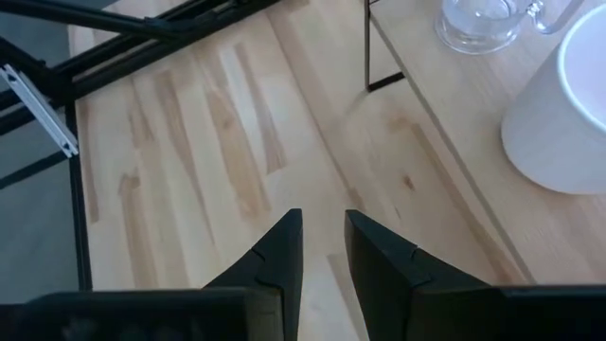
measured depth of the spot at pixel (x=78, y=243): 45cm
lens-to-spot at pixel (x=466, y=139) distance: 24cm
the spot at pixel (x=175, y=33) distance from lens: 50cm
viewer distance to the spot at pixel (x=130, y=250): 43cm
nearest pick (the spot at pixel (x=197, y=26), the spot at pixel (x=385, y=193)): The spot at pixel (x=385, y=193)
